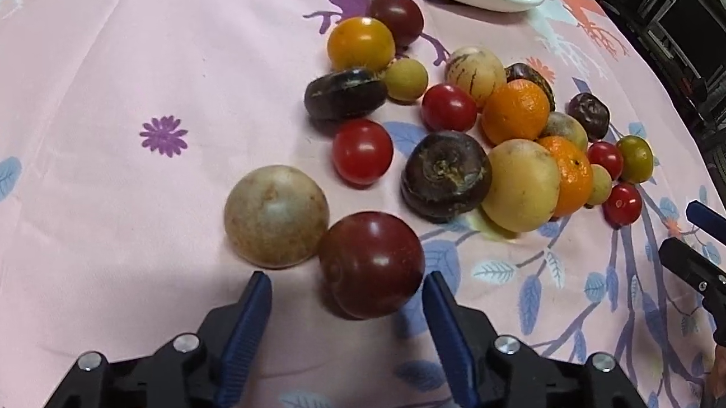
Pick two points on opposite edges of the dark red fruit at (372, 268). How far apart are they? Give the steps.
Real size ≈ 3.8 cm
Endpoints: (365, 212), (379, 317)
Size in pixels = √((379 - 365)² + (317 - 212)²) = 106 px
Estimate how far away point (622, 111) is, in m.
0.274
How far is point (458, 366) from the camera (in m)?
0.074
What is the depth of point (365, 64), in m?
0.185
